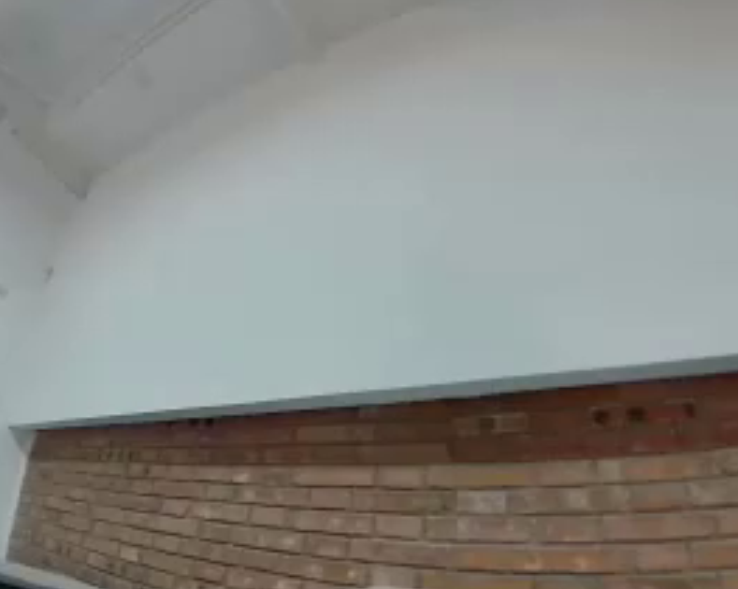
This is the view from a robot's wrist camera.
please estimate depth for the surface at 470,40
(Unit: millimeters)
1610mm.
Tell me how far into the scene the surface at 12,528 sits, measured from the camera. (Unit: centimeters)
141cm.
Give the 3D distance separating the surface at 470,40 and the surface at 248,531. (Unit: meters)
1.88m.
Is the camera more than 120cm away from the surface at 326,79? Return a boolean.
True
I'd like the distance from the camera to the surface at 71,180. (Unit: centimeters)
249cm.
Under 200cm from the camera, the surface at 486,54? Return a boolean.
True
